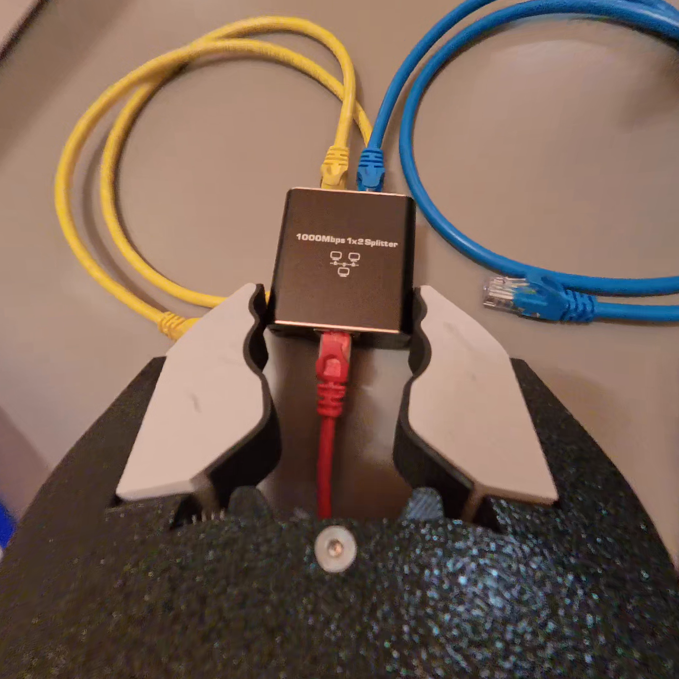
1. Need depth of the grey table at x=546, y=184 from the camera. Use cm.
It's roughly 14.6 centimetres from the lens.
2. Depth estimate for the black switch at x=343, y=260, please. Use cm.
Roughly 12.5 centimetres.
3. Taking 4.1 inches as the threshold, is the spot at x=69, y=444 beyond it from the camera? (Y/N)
Y
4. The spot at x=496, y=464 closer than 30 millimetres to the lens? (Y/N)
N
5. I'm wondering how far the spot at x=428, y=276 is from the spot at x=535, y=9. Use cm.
It comes to 14.6 centimetres.
